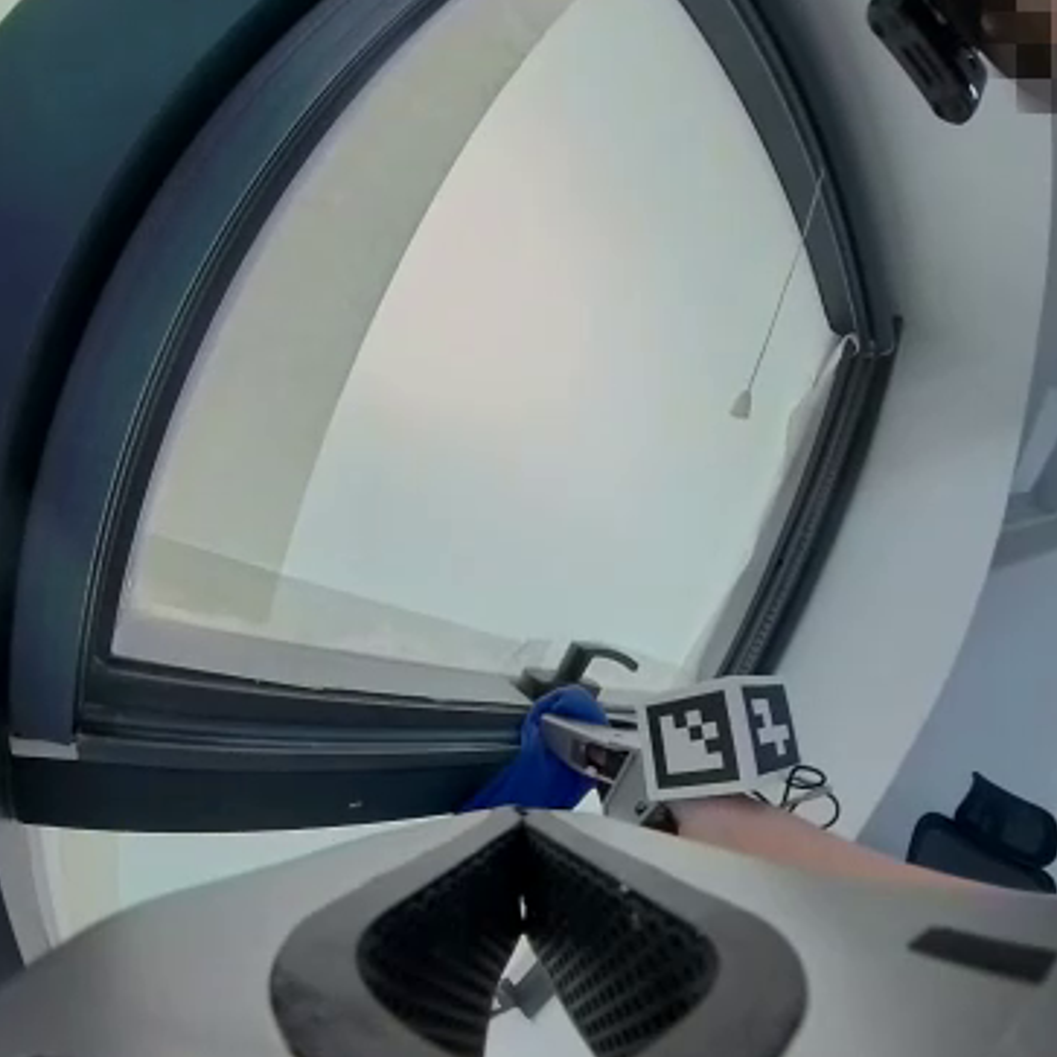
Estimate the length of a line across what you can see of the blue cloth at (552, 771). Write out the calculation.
True span ≈ 6.6 cm
Endpoints: (519, 747), (583, 793)
Span in the image = √((583 − 519)² + (793 − 747)²) = 79 px
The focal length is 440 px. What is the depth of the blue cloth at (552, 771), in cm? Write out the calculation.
Depth = focal length × true span / span in the image = 440 × 6.6 / 79 = 36.8 cm
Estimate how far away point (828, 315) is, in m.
0.596
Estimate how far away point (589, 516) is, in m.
0.417
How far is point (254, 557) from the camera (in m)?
0.246
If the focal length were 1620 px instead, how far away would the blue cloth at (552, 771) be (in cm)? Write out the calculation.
Depth = focal length × true span / span in the image = 1620 × 6.6 / 79 = 135.3 cm
